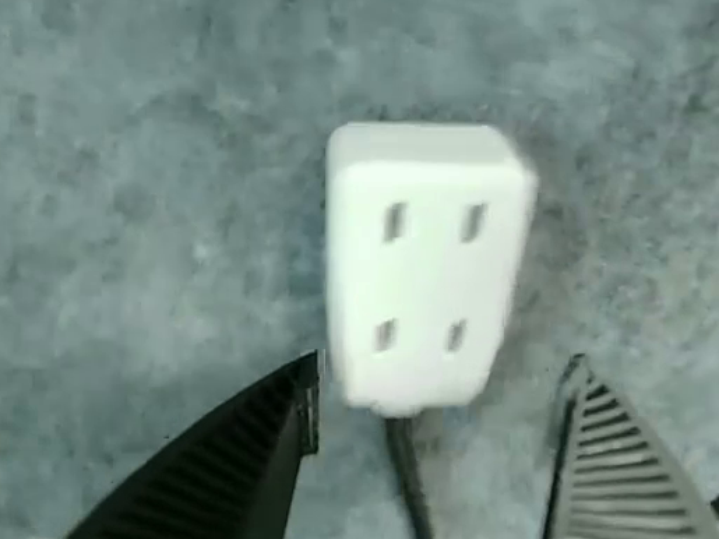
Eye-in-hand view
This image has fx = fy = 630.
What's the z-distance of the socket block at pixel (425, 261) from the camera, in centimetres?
around 10 centimetres
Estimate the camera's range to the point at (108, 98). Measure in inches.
around 4 inches
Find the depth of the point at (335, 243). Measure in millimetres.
around 101 millimetres
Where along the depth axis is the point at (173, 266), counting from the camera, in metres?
around 0.12 metres
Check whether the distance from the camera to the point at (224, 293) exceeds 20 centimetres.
no
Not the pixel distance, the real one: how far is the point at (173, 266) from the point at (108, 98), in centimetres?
around 3 centimetres
